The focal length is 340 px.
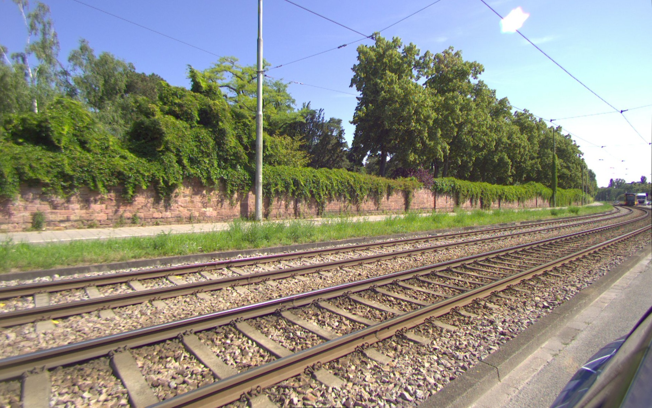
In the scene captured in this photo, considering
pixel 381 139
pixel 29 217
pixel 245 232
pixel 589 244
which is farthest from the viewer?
pixel 381 139

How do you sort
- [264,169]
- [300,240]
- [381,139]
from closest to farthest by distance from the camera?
[300,240] < [264,169] < [381,139]

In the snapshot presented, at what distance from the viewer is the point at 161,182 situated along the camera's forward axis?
12867 millimetres

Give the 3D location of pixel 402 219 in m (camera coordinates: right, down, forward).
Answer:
(3.68, 0.83, 15.29)

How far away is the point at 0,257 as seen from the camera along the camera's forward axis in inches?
238

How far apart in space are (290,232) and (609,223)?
72.7 feet

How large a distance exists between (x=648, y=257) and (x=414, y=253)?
238 inches

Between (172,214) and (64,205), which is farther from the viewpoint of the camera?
(172,214)

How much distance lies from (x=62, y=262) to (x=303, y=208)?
12585mm

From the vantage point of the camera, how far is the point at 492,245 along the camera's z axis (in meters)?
11.0

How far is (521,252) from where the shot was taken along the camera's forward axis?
979cm

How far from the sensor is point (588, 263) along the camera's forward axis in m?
8.01

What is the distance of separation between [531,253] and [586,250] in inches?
56.3

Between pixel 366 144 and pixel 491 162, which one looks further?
pixel 491 162

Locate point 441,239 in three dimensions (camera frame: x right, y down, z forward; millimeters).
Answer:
(4468, 1398, 12511)

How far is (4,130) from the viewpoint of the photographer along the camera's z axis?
10.8 meters

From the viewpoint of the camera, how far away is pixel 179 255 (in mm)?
7486

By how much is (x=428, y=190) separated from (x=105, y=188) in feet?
73.8

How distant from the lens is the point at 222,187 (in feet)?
48.8

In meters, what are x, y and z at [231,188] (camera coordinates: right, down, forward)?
(-4.08, -0.52, 15.19)

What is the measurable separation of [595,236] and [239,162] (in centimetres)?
1557

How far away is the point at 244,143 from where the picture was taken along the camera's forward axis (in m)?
15.1
